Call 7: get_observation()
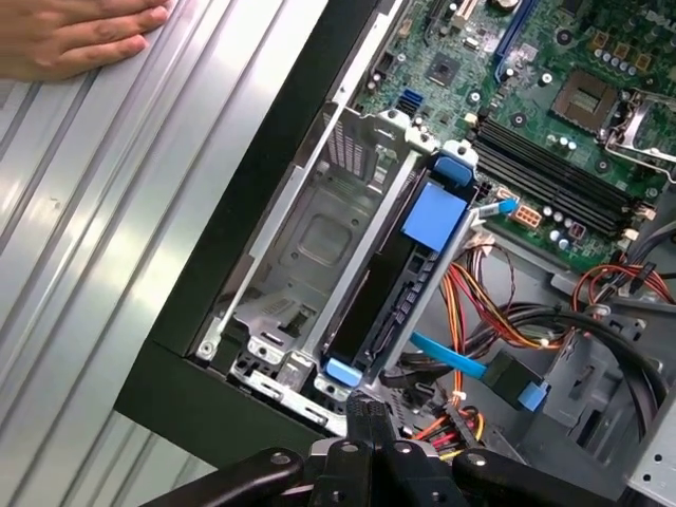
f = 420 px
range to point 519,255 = 34 cm
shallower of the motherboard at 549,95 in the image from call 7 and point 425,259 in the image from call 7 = point 425,259 in the image from call 7
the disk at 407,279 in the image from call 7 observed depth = 20 cm
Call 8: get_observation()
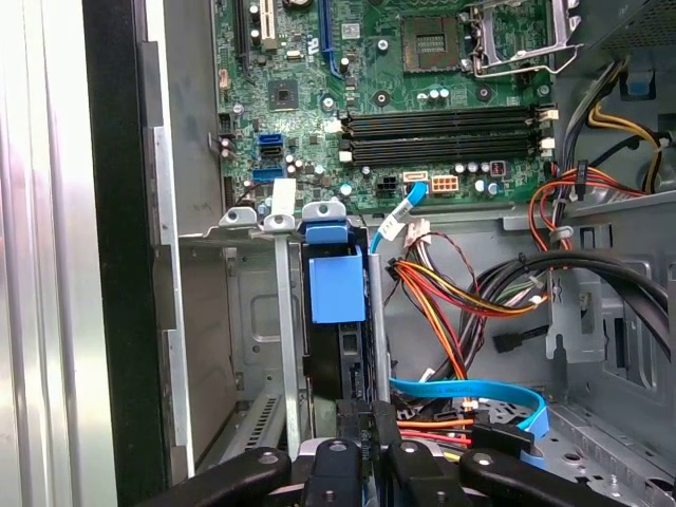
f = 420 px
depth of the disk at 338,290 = 17 cm
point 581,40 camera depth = 28 cm
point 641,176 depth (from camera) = 31 cm
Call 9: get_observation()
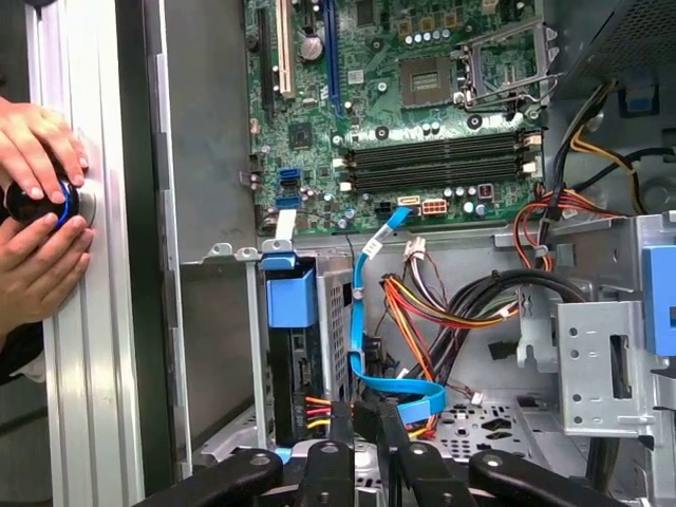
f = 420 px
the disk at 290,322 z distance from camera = 22 cm
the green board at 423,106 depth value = 34 cm
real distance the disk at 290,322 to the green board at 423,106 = 22 cm
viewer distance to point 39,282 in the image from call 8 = 33 cm
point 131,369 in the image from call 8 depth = 15 cm
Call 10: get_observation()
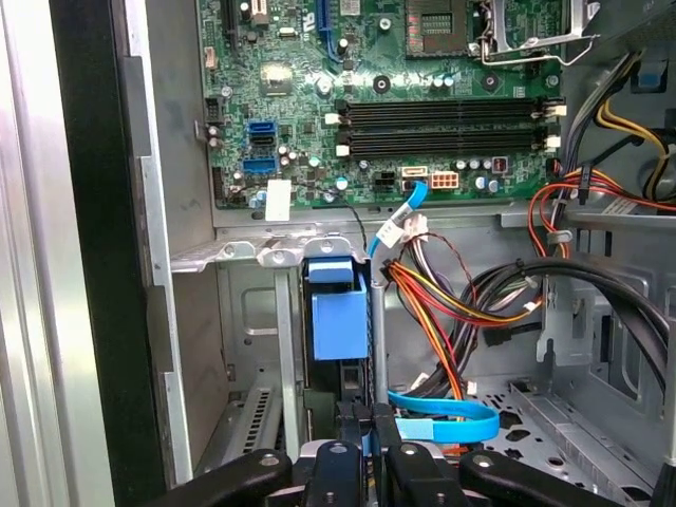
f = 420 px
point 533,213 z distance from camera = 30 cm
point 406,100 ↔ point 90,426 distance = 35 cm
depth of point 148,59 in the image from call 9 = 23 cm
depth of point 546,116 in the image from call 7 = 33 cm
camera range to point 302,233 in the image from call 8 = 17 cm
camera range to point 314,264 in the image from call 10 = 16 cm
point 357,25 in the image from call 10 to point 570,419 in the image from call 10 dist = 30 cm
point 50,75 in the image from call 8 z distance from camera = 32 cm
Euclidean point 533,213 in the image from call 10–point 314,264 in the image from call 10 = 21 cm
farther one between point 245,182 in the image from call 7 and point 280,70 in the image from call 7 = point 280,70 in the image from call 7
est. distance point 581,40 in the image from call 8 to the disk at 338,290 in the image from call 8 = 25 cm
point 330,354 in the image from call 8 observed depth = 17 cm
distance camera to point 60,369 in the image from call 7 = 36 cm
